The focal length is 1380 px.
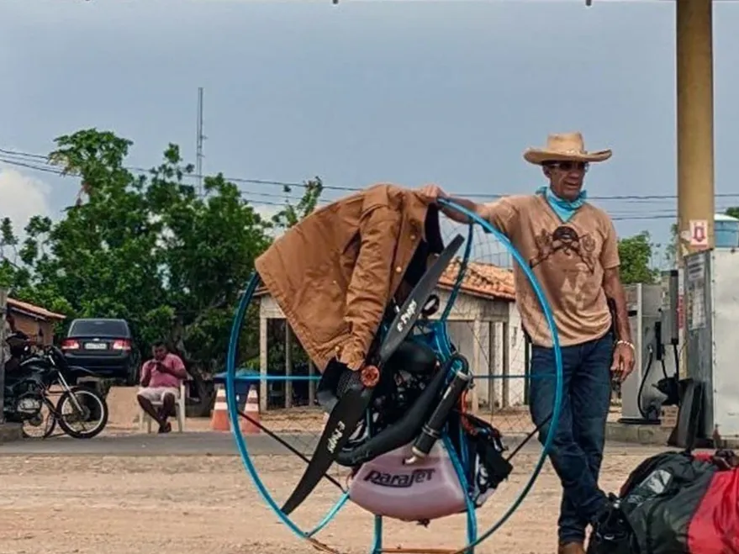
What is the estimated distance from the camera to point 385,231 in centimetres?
603

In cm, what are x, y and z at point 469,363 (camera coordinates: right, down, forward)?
(49, 43, 683)

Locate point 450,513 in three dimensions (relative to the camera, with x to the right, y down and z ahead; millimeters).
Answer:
(359, 1051, 6159)

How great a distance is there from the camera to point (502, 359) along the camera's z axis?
12.6m

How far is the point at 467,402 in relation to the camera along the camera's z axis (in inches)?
249

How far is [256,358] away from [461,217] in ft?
105

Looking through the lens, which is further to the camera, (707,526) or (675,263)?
(675,263)

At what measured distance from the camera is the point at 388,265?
6.03 metres

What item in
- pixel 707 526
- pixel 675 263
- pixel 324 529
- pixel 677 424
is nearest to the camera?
pixel 707 526

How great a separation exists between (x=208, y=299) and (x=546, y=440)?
29264mm

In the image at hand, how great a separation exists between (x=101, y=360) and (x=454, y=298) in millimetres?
20703

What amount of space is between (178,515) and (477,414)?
11.1ft

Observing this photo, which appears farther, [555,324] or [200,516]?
[200,516]

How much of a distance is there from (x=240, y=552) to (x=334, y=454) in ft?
6.18

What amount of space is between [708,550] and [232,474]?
7512 millimetres

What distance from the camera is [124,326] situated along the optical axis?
28.2m

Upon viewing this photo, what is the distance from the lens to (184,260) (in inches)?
1385

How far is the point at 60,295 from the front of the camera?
38954 mm

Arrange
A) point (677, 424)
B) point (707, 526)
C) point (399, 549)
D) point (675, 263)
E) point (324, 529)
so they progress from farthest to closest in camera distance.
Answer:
point (675, 263) > point (677, 424) > point (324, 529) > point (399, 549) > point (707, 526)

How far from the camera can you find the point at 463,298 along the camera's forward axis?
32.2 ft

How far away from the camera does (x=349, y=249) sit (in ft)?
20.3

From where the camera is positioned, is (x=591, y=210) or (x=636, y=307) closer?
(x=591, y=210)

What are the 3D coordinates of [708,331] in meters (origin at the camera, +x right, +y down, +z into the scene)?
(3.80, 0.61, 15.62)
